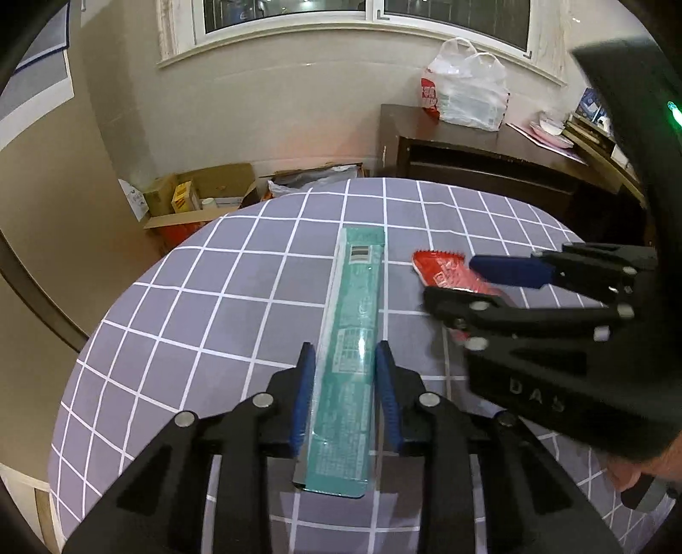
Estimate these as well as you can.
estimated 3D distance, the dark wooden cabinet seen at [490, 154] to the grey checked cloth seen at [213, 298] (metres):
0.651
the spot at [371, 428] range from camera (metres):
0.103
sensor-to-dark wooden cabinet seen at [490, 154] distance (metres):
0.504
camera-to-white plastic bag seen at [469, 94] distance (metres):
0.542
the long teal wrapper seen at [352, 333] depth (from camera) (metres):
0.131
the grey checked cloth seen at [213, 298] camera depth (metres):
0.151
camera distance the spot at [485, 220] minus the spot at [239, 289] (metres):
0.048
